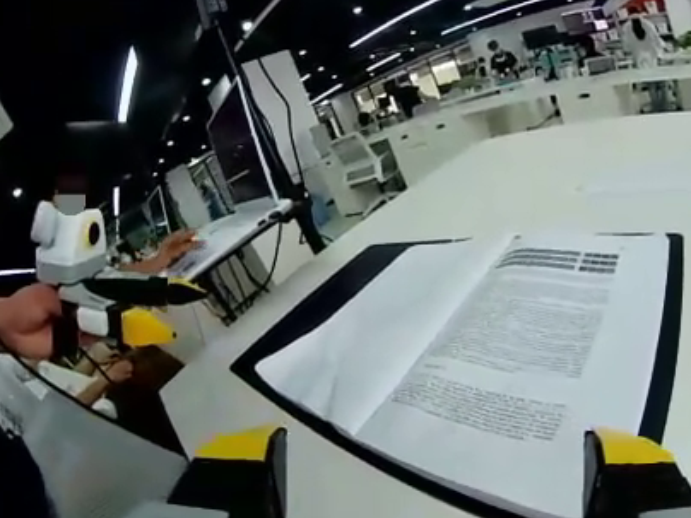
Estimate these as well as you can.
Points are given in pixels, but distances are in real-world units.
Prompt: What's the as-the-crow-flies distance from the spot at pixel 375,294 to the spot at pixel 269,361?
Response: 15.7 cm

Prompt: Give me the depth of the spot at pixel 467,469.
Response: 17.3 cm

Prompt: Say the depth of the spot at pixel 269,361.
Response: 42.5 cm

